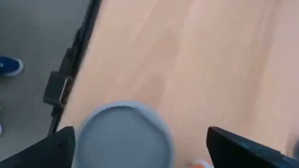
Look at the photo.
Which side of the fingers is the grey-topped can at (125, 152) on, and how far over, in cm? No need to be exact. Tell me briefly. Just about 1 centimetre left.
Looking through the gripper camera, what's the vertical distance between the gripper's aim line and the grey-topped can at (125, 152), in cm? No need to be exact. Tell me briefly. 3 centimetres down in the tool frame.
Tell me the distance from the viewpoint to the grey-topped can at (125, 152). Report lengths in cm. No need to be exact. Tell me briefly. The depth is 14 centimetres.
